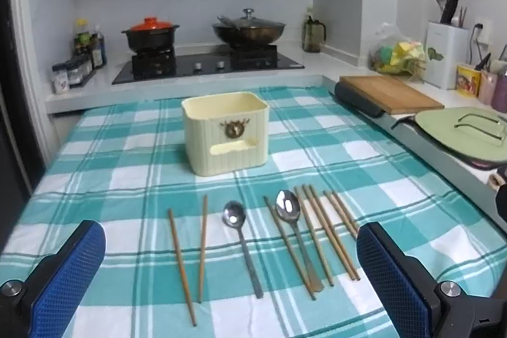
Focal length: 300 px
The distance from the camera to the cream utensil holder near (224, 126) comes out to 21.7 inches.
Measured across, the cream utensil holder near (224, 126) comes to 6.3 inches.
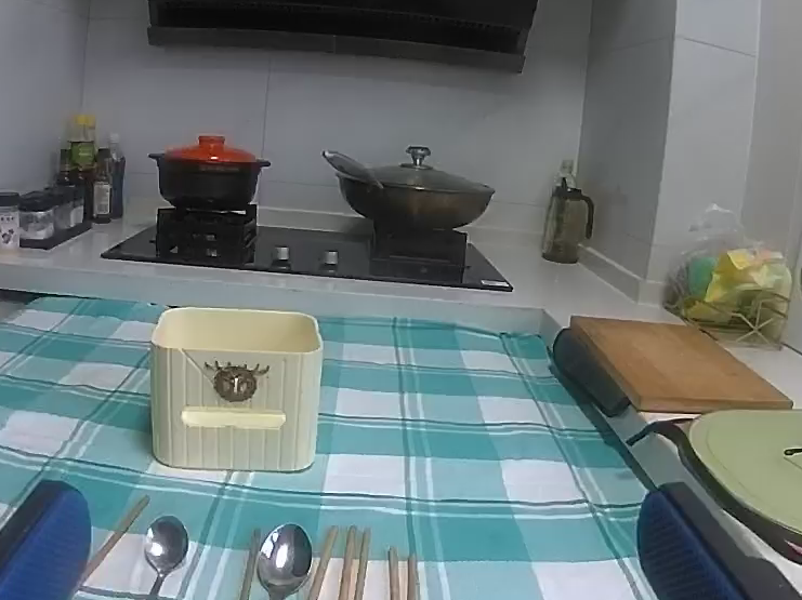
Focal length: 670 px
The distance from the camera to the wooden board comes out to 29.7 inches.
Measured across, the red-lidded pot comes to 7.8 inches.
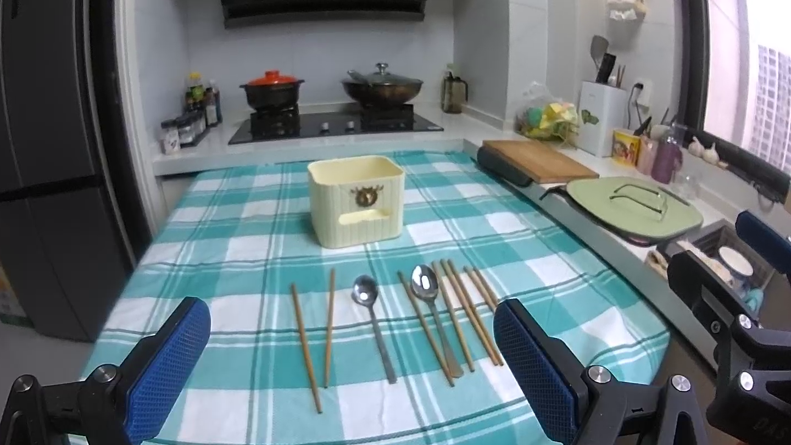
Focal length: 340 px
The distance from the camera to the cream utensil holder comes out to 22.1 inches.
